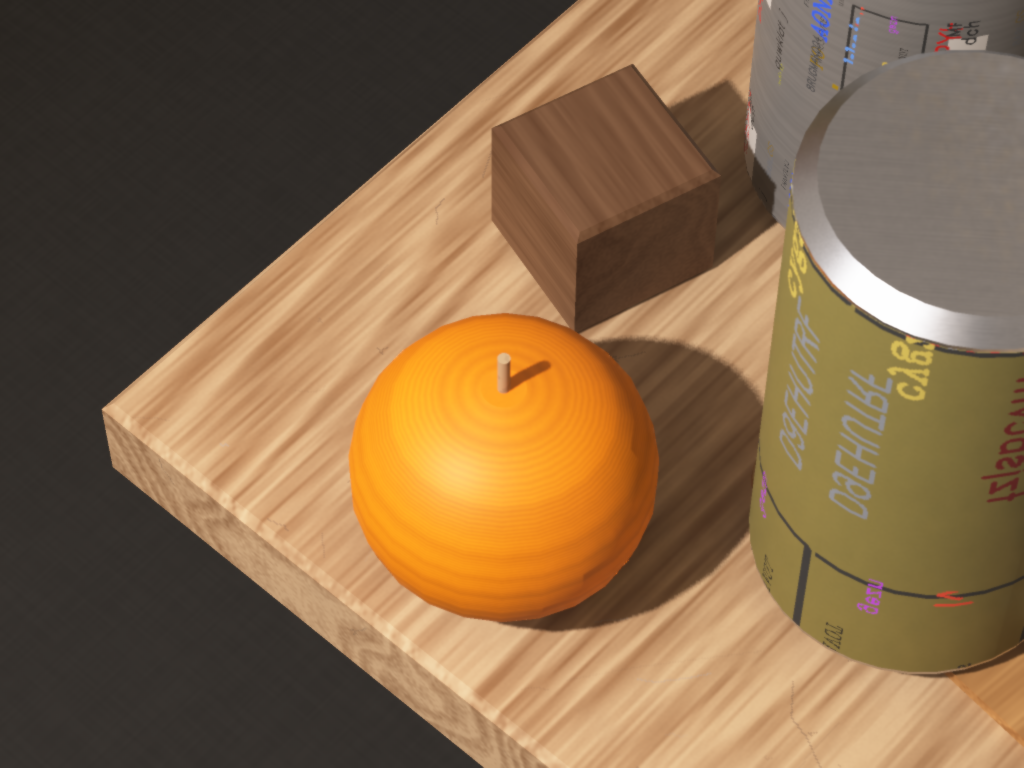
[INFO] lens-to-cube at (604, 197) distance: 65 centimetres
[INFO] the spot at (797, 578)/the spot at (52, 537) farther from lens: the spot at (52, 537)
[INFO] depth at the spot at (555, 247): 66 centimetres
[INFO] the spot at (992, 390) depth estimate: 54 centimetres
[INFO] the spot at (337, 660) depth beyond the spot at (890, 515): 95 centimetres
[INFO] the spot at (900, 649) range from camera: 62 centimetres
